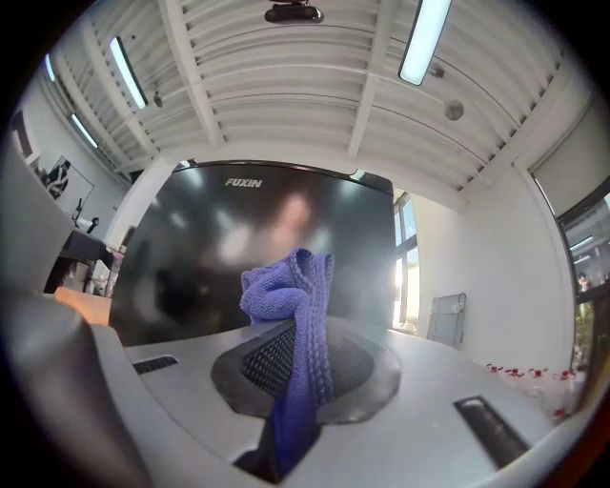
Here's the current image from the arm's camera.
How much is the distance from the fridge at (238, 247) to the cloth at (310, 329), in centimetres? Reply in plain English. The fridge at (238, 247) and the cloth at (310, 329) sit about 10.5 cm from each other.
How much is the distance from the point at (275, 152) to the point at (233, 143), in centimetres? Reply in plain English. The point at (275, 152) and the point at (233, 143) sit about 72.5 cm from each other.
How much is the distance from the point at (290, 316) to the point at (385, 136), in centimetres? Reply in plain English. The point at (290, 316) and the point at (385, 136) sit about 209.6 cm from each other.
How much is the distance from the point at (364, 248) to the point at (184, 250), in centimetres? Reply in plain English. The point at (364, 248) and the point at (184, 250) sit about 20.4 cm from each other.
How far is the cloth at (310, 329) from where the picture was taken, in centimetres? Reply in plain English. Relative to the camera, the cloth at (310, 329) sits at a depth of 8.6 cm.
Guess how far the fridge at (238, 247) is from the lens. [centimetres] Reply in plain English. The z-distance from the camera to the fridge at (238, 247) is 13.9 cm.
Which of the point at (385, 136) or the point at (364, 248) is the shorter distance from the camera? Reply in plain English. Comparing the point at (385, 136) with the point at (364, 248), the nearer to the camera is the point at (364, 248).
